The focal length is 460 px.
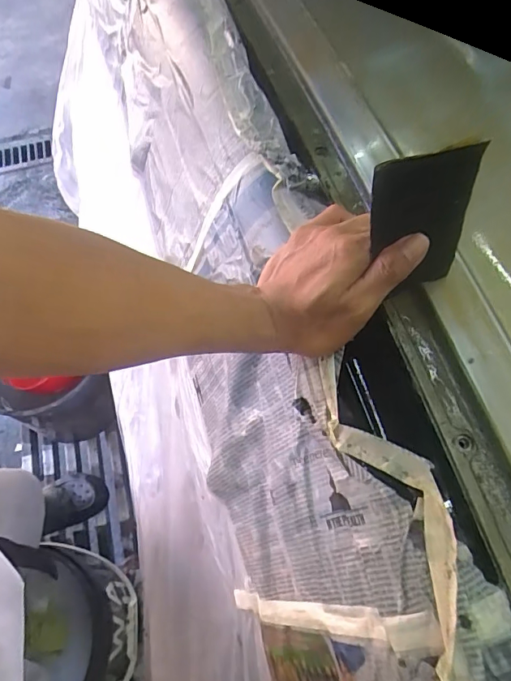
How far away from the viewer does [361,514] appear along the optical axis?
12.37 inches

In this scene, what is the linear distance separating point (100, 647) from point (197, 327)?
78.4 cm

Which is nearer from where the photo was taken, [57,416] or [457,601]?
[457,601]

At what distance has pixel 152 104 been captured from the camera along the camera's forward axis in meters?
0.67

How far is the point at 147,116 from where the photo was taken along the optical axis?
0.67 meters

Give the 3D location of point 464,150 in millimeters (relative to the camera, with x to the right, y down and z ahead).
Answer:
(119, -108, 264)

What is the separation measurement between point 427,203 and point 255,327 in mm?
135

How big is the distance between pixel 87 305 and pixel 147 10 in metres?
0.68

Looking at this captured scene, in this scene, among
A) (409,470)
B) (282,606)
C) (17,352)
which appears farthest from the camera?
(282,606)

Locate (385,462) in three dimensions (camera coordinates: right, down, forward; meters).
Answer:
(0.086, 0.081, 0.306)

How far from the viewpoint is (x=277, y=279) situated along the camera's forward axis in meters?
0.35

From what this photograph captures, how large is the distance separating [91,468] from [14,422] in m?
0.97

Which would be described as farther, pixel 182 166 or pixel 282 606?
pixel 182 166

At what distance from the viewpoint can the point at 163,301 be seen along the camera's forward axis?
283 millimetres

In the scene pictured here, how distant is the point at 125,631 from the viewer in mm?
903

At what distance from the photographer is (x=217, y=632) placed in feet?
1.79

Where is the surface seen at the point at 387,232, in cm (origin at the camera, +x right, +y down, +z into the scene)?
(8.4, -6.9, 29.5)

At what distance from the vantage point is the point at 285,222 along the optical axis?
394 mm

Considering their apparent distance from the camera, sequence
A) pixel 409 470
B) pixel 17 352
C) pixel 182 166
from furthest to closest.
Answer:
pixel 182 166 → pixel 409 470 → pixel 17 352

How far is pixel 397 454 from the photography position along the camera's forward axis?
305 mm

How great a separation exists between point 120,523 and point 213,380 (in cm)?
82.5

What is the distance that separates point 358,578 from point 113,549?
0.98 m
